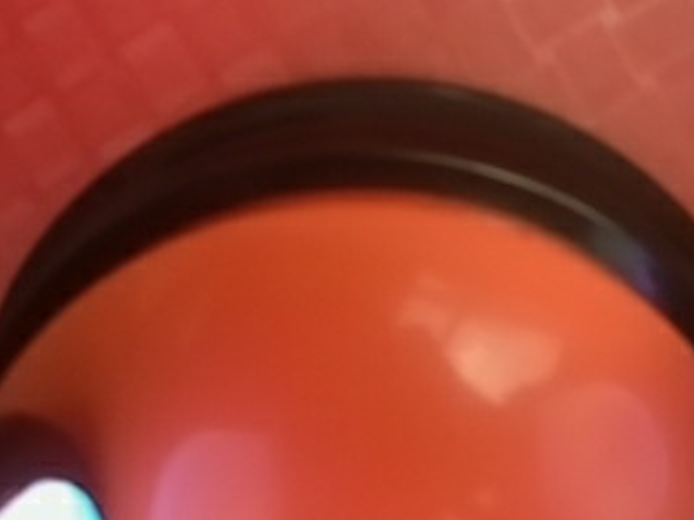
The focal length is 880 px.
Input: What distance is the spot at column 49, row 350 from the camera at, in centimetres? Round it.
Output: Approx. 7 cm
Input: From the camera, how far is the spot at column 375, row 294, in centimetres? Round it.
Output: Approx. 7 cm
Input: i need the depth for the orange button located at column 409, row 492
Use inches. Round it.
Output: Approx. 3 in
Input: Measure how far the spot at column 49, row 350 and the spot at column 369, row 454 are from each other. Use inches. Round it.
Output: Approx. 1 in
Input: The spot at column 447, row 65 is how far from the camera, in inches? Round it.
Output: Approx. 4 in
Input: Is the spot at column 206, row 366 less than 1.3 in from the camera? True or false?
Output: False
